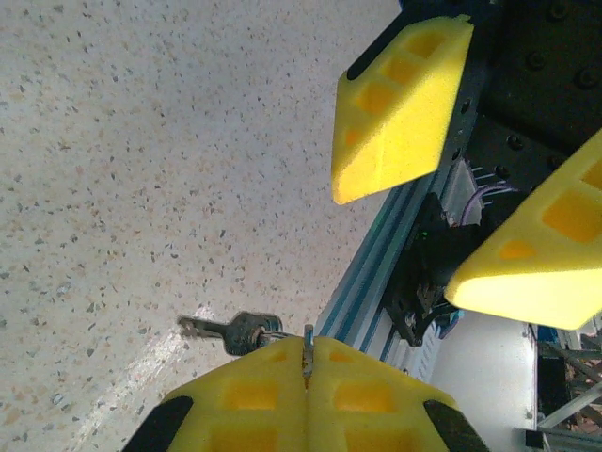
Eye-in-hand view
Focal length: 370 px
**Given the thin silvery key at pixel (308, 337) and the surface at (474, 238), return the one farther from the camera.**
The surface at (474, 238).

**Depth difference? the surface at (123, 224) vs. the surface at (397, 122). [centimeters]**
About 6.1 cm.

**Distance of the surface at (472, 132) from the lens (centimeters)?**
About 14.9 cm.

**I want to know how far the surface at (108, 439) is from the thin silvery key at pixel (308, 337). [centimeters]**
About 11.8 cm.

**From this vantage point, how far off is the surface at (113, 278) (centimeters)?**
About 16.3 cm.

